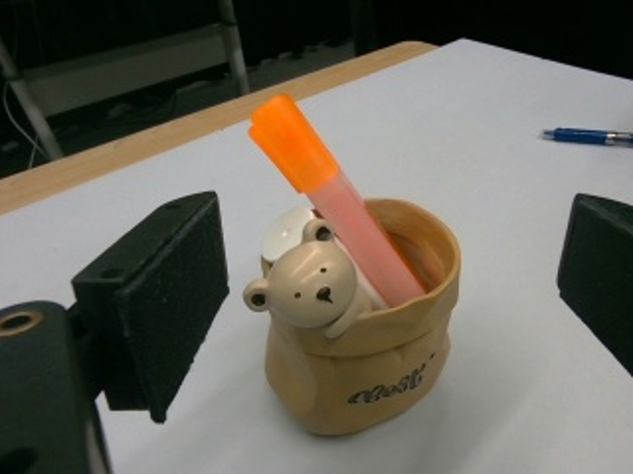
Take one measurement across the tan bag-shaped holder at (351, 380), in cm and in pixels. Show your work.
True span ≈ 10.0 cm
Edge pixels: (298, 419), (449, 231)
Span in the image = sqrt((449 - 298)^2 + (419 - 231)^2) = 241 px
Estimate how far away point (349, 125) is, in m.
0.420
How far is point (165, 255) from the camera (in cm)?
7.7
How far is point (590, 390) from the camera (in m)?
0.206
